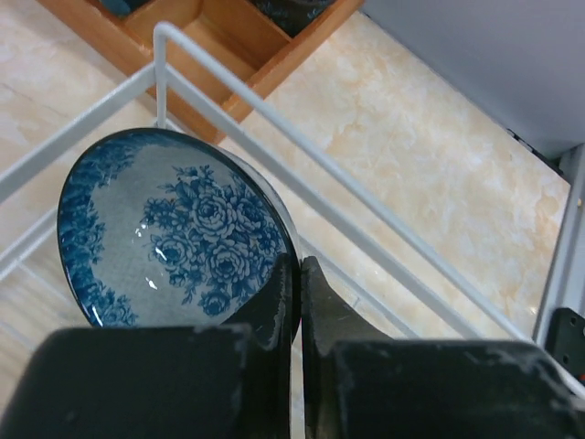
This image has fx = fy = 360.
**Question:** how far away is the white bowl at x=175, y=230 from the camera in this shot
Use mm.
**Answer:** 169 mm.

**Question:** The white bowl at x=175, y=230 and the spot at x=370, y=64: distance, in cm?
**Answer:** 28 cm.

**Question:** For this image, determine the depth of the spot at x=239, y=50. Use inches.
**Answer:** 12 in.

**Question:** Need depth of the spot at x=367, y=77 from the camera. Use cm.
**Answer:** 35 cm.

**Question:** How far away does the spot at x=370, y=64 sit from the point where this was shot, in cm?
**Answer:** 35 cm.

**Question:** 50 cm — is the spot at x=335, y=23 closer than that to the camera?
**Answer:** Yes.

